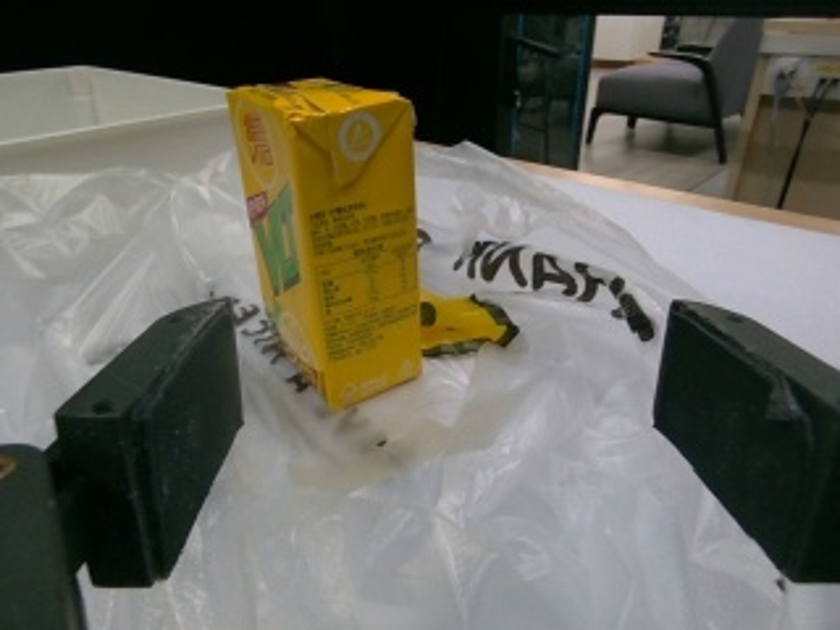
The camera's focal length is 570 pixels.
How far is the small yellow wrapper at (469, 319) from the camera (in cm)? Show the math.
Actual size ≈ 2.5 cm
Opposite edges: (469, 295), (469, 350)
Size in the image = 350 − 295 = 55 px
Depth = focal length × actual size ÷ size in the image = 570 × 2.5 ÷ 55 = 25.9 cm
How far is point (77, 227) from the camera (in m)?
0.26
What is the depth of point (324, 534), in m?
0.16
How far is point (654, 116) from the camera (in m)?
2.90
